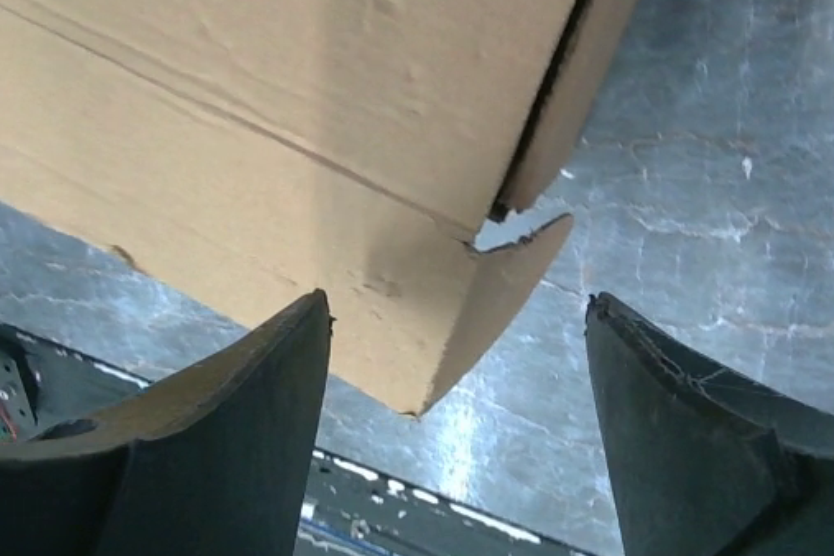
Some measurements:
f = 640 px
[request] My fingers vs the box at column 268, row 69: how far apart, left to right in cm? Positive means left.
[reply] 4.4
[request] Is the gripper going to be short of the box even after moving 9 cm in the direction it points? Write 1 for yes and 0 for no.
[reply] 0
